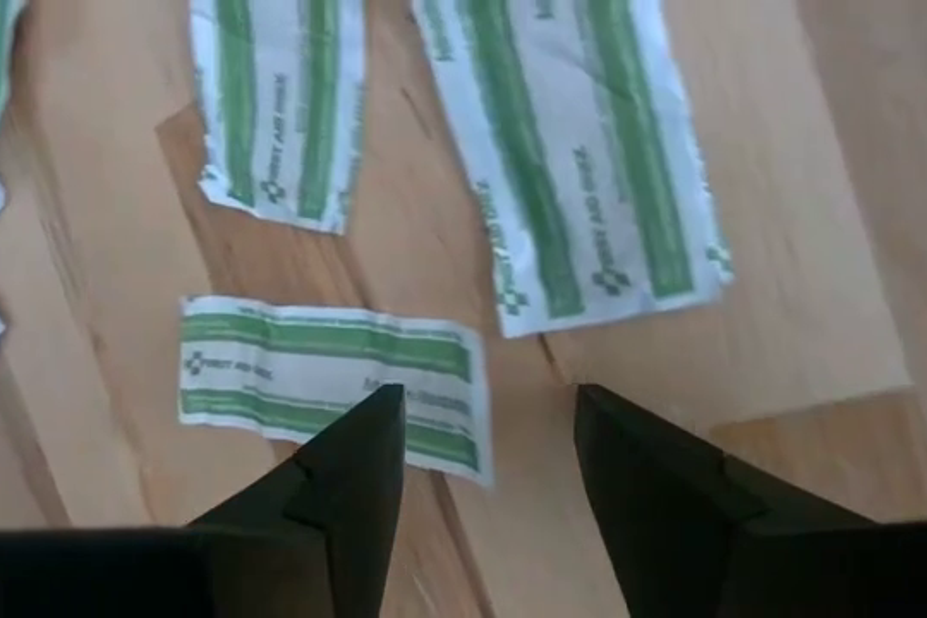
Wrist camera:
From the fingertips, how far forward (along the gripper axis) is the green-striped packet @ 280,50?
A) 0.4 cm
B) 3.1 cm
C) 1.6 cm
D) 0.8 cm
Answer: B
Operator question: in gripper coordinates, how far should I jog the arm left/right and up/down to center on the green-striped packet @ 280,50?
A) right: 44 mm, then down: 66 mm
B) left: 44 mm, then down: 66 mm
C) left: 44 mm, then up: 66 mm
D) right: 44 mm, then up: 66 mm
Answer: C
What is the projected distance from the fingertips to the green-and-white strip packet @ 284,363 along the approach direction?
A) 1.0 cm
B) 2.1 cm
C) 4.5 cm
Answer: B
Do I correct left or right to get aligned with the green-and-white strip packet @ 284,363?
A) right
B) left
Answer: B
